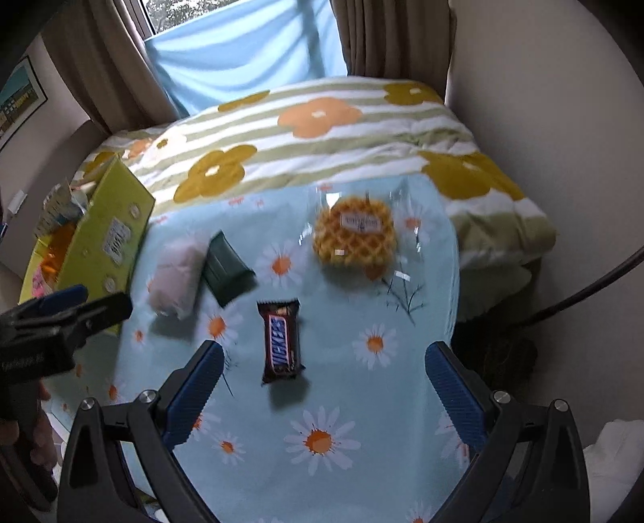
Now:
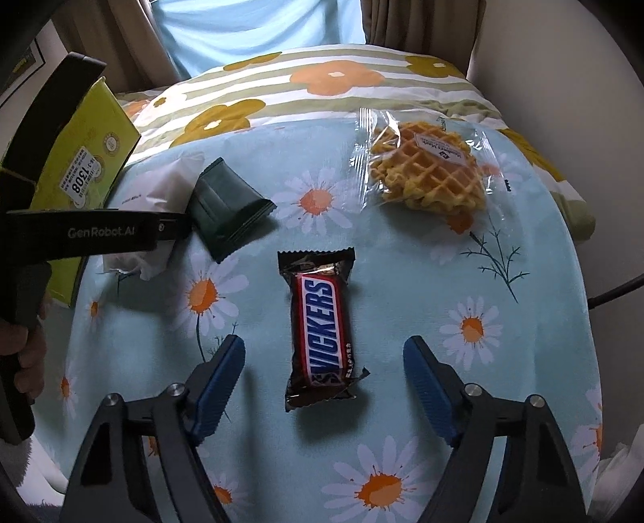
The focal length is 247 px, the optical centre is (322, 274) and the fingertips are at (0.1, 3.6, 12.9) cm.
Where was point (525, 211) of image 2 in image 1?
[434, 255]
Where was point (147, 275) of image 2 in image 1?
[181, 316]
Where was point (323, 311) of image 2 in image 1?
[280, 334]
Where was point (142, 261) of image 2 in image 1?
[177, 307]
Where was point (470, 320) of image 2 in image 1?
[373, 338]
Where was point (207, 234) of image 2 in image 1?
[215, 290]
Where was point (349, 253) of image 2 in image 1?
[296, 302]
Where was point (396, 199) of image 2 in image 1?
[328, 263]
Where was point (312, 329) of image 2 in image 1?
[274, 344]
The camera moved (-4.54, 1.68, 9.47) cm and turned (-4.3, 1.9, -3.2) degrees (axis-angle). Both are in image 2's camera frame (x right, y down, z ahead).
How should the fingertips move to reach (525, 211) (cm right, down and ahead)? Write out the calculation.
Match in image 1: (434, 255)
Lens distortion: too large to triangulate
Depth ≈ 12.9 cm
Right of the camera ≈ 14.7 cm
Down from the camera ≈ -4.6 cm
From the fingertips = (right, down, depth) − fingertips = (14.7, -4.6, 12.9) − (0.1, 3.6, 12.9) = (14.6, -8.2, 0.0) cm
Between the fingers? no
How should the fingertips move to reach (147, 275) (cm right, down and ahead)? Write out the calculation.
Match in image 1: (181, 316)
Lens distortion: too large to triangulate
Depth ≈ 12.5 cm
Right of the camera ≈ -10.8 cm
Down from the camera ≈ 0.0 cm
From the fingertips = (right, down, depth) − fingertips = (-10.8, 0.0, 12.5) − (0.1, 3.6, 12.9) = (-10.9, -3.6, -0.4) cm
Between the fingers? no
